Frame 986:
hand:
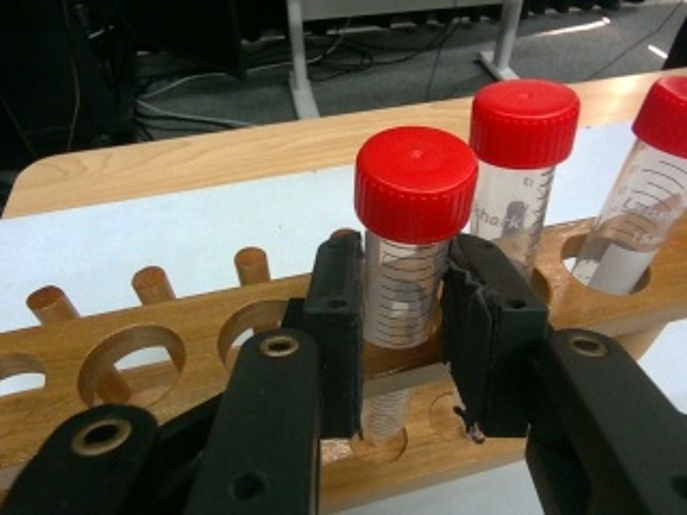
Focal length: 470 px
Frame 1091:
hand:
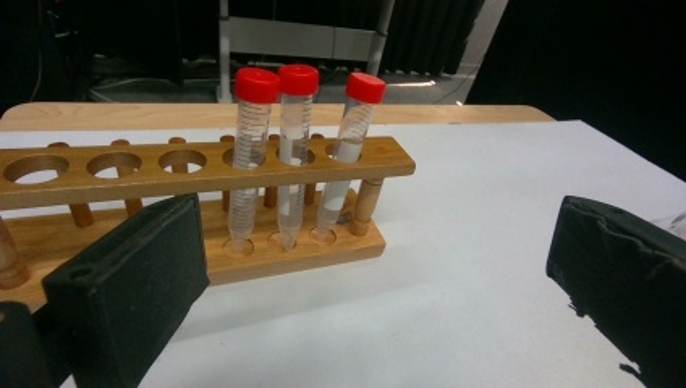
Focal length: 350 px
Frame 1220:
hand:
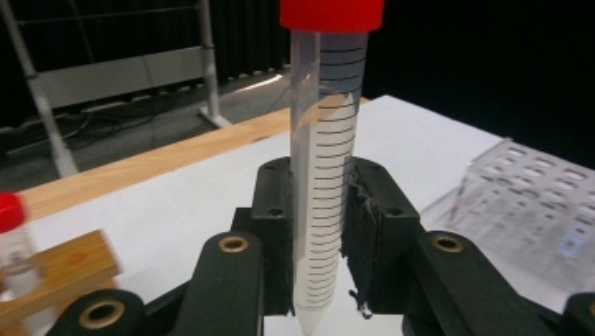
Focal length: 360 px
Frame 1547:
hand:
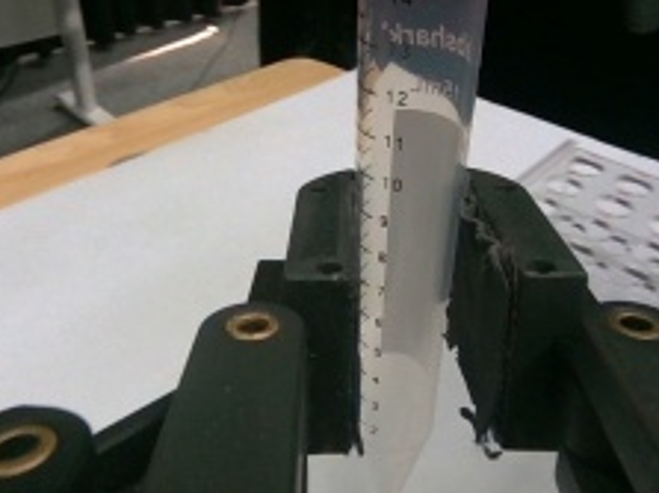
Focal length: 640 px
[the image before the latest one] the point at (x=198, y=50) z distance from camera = 68 inches
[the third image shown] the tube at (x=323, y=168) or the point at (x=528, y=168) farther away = the point at (x=528, y=168)
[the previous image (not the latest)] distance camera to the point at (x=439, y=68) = 44 inches
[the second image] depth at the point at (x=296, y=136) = 8 inches
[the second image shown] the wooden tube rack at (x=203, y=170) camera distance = 7 inches
